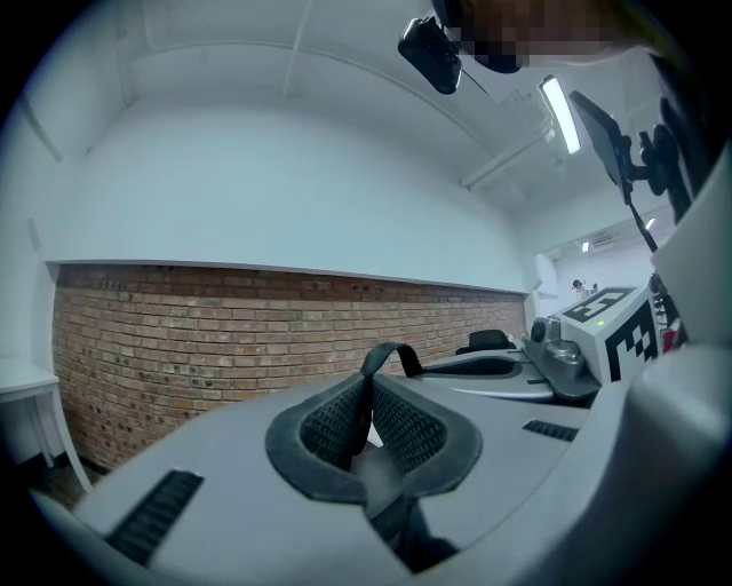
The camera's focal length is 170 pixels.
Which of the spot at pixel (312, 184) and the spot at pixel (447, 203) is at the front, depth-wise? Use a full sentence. Looking at the spot at pixel (312, 184) and the spot at pixel (447, 203), the camera sits closer to the spot at pixel (312, 184).
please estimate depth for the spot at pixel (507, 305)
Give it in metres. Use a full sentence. Seen from the camera, the spot at pixel (507, 305) lies at a depth of 2.042 meters.
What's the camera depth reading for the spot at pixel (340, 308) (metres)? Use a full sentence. Measured from the camera, the spot at pixel (340, 308) is 1.002 meters away.
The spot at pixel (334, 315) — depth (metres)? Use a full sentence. Along the camera's viewing axis, the spot at pixel (334, 315) is 0.976 meters out.
